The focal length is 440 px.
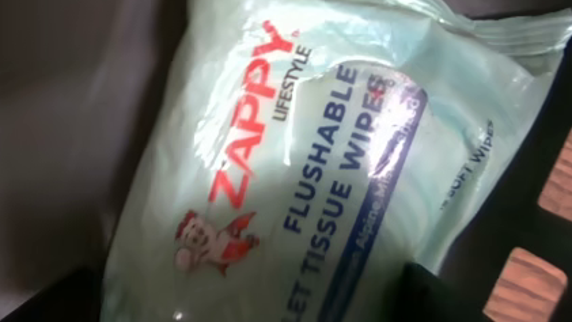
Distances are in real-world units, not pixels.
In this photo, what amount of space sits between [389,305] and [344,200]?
2.5 cm

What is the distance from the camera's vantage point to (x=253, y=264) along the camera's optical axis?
0.085 metres

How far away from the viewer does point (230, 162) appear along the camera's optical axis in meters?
0.082

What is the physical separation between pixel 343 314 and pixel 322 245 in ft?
0.048

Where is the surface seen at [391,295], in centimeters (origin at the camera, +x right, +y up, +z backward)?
(2.1, -2.7, -9.2)

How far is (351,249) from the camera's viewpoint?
3.41 inches

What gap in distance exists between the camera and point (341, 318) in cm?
8.8

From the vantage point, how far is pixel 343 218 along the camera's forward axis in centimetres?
8.5

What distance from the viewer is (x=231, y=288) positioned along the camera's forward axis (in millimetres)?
85

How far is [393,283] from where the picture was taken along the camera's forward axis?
0.092 m

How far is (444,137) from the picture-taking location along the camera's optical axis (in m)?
0.092

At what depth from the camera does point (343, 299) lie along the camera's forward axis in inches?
3.46

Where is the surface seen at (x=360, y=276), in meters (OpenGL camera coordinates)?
(0.014, -0.022, -0.088)

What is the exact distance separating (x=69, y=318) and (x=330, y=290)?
0.161ft

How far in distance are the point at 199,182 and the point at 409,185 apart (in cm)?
4.1

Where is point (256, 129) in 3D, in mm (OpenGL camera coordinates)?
(-6, 6, -82)
